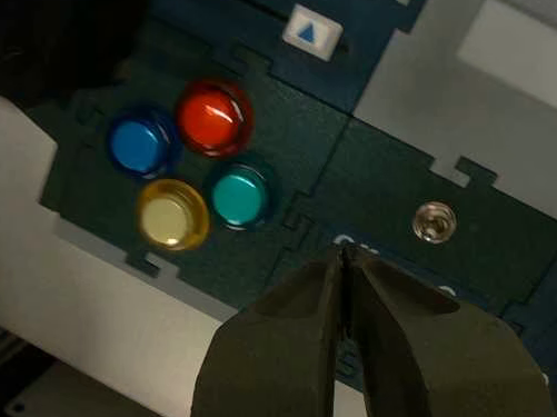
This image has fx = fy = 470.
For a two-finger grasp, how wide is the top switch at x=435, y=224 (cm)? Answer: It measures about 1.8 cm.
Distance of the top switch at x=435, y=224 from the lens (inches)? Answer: Estimated at 7.8 in.
